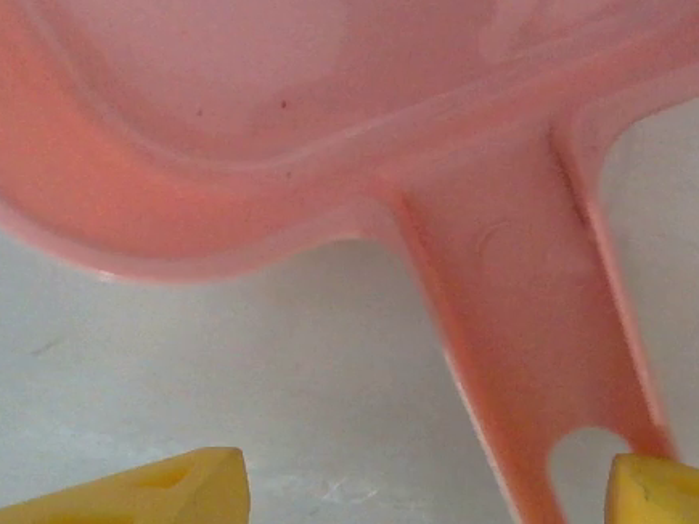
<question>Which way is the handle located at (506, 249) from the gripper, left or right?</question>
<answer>right</answer>
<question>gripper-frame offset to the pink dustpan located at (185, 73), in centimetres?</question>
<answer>4.2 left, 5.1 up, 4.1 forward</answer>
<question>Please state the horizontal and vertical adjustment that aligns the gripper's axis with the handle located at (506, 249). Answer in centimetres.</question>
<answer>1.1 right, 3.4 up</answer>
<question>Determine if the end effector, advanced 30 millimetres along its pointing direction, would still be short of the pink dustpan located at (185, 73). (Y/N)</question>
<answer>Y</answer>
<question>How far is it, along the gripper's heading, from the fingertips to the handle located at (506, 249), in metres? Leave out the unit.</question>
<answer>0.009</answer>
